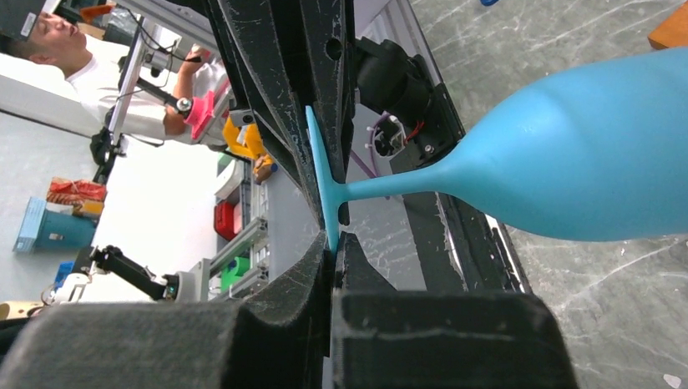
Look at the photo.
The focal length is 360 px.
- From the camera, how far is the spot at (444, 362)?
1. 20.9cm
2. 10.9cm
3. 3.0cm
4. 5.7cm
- 3
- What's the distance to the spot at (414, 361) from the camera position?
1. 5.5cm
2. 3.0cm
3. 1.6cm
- 2
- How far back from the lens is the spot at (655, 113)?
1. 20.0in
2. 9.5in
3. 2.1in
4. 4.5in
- 4
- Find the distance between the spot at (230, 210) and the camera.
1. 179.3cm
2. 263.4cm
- 2
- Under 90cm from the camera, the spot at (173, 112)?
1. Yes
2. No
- 2
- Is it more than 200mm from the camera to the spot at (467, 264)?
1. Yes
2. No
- 1
